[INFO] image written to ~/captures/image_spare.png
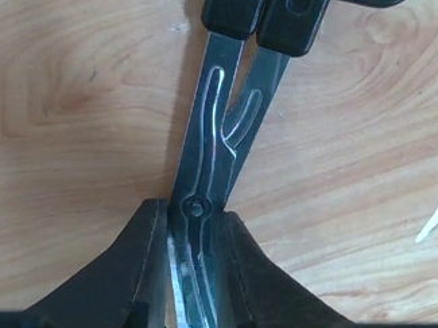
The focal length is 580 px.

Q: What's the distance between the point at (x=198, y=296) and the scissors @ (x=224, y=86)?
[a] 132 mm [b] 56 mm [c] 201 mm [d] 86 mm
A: [b] 56 mm
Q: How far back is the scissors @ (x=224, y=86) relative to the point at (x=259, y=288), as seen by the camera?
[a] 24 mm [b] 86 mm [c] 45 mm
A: [c] 45 mm
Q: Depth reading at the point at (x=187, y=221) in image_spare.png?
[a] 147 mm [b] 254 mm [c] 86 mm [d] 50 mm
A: [a] 147 mm
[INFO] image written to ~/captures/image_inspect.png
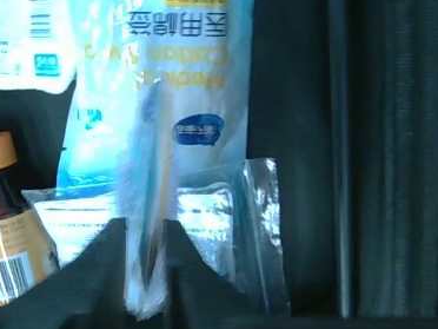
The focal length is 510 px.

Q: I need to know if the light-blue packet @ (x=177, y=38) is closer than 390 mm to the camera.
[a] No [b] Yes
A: [b] Yes
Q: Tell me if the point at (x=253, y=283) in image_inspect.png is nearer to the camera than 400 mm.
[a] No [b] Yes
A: [b] Yes
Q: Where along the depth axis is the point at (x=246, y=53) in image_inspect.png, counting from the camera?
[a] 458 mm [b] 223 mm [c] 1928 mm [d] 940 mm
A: [b] 223 mm
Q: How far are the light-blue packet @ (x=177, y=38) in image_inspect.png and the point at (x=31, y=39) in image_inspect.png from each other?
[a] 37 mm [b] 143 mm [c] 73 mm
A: [c] 73 mm
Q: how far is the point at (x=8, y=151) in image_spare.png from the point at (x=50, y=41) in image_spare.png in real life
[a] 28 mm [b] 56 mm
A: [a] 28 mm
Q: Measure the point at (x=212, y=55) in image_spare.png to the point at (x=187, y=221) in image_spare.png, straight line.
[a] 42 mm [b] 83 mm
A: [a] 42 mm
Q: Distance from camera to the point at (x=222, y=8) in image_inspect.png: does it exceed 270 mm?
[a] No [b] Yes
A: [a] No
